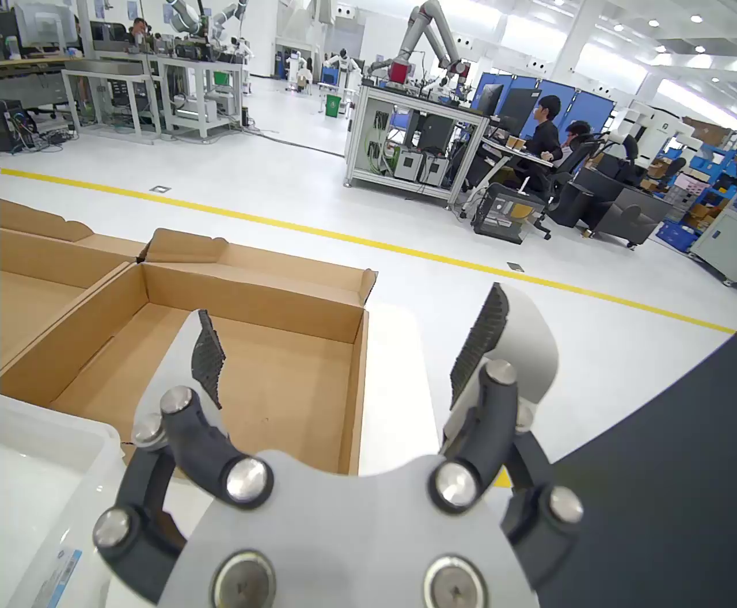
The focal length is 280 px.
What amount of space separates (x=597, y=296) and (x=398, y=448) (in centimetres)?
272.9

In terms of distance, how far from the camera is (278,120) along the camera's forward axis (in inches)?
176.33

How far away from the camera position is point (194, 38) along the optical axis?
3.016 metres

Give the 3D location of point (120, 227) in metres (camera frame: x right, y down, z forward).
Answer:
(-1.472, -0.413, 1.708)

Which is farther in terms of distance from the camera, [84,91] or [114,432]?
[84,91]

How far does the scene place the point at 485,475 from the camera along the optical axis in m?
0.061

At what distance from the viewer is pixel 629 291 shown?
2375mm

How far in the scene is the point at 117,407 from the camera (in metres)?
0.278

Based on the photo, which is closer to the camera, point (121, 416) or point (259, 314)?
point (121, 416)

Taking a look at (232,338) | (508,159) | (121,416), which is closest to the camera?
(121,416)

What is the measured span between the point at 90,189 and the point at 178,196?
2.071ft

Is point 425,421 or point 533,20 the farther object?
point 533,20

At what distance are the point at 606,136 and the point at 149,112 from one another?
5.365 m

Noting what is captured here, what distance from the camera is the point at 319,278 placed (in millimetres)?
582

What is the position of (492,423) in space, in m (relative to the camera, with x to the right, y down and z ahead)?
(0.036, 0.034, 0.070)

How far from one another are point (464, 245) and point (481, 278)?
1.594 ft

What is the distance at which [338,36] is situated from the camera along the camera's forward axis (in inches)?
199.72

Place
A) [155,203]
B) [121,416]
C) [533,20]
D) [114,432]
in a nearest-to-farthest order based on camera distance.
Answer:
1. [114,432]
2. [121,416]
3. [155,203]
4. [533,20]

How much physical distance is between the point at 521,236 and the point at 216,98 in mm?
3956

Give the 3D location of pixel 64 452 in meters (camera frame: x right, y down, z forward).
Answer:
(-0.235, 0.129, 0.209)

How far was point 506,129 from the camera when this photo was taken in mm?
2639

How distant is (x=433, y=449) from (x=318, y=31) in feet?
23.714

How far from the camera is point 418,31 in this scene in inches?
96.28
